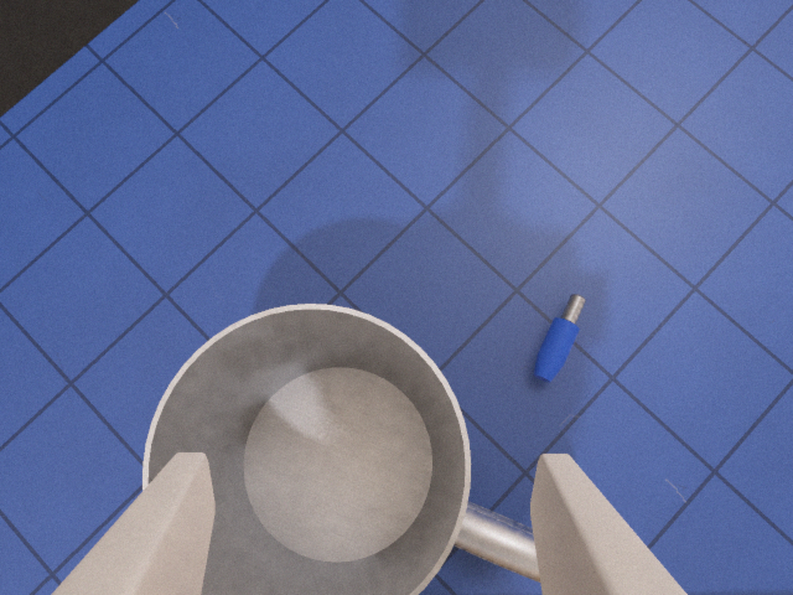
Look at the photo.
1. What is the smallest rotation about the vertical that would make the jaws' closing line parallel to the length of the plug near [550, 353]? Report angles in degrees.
approximately 64°
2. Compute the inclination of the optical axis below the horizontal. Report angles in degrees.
approximately 77°
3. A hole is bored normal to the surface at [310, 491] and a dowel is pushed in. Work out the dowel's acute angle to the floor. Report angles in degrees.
approximately 90°
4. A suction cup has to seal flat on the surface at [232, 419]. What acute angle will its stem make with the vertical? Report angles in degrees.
approximately 83°
